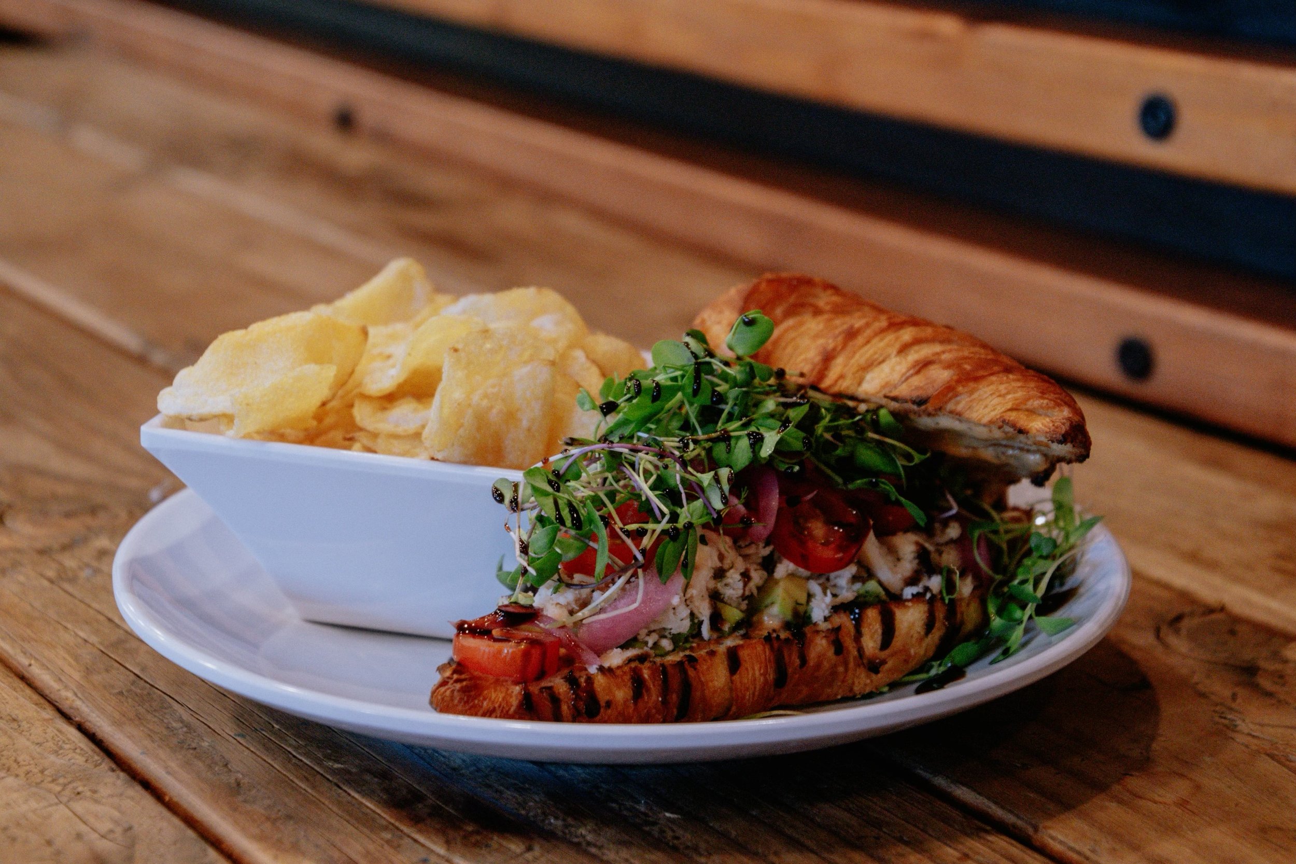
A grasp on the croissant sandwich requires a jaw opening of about 10.3 cm.
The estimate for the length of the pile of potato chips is 12.8 cm.
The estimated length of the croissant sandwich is 17.3 cm.
